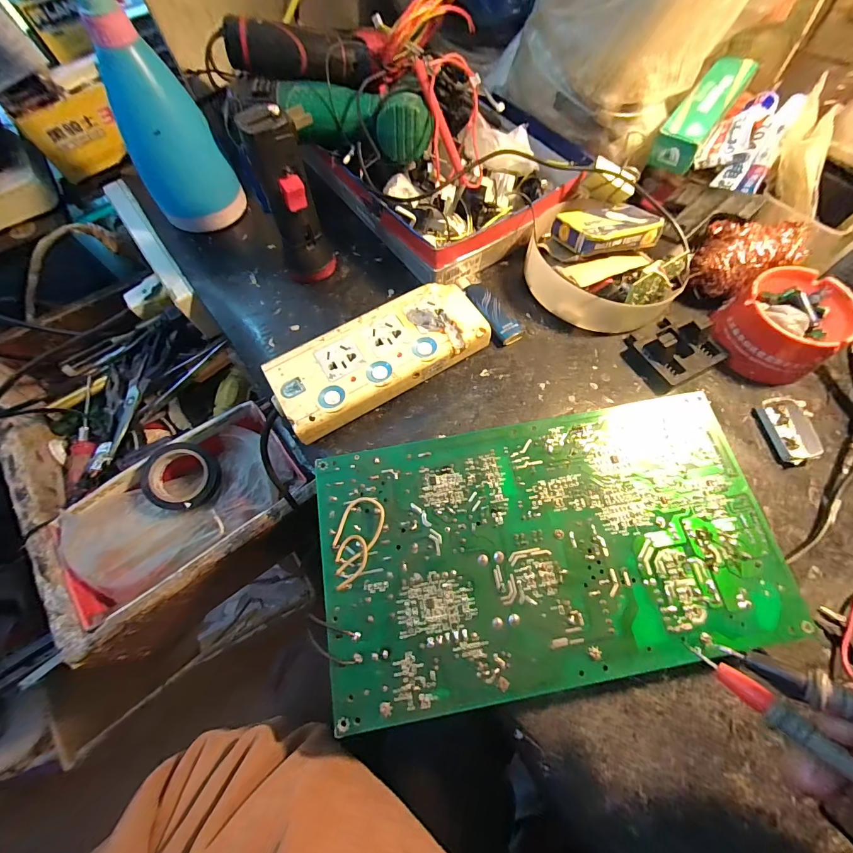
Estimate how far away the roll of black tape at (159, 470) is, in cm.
36.0
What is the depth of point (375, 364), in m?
0.291
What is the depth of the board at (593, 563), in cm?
24.6
